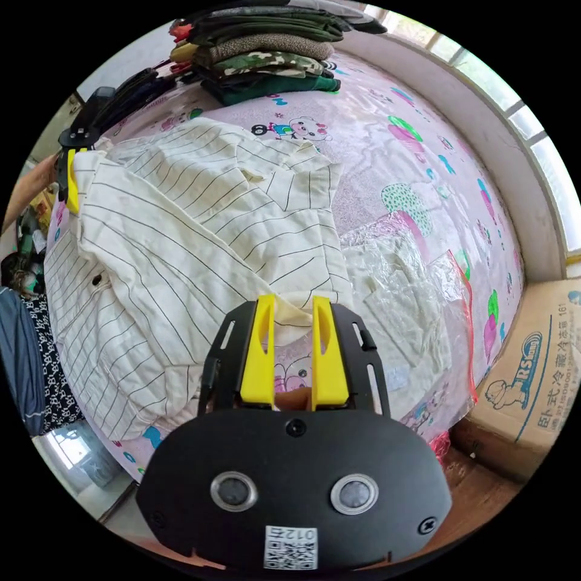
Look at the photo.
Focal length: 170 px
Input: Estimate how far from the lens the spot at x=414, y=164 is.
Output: 324mm
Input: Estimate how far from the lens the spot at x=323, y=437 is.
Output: 42mm
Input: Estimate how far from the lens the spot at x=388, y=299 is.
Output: 271mm
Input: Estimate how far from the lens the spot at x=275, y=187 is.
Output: 250mm
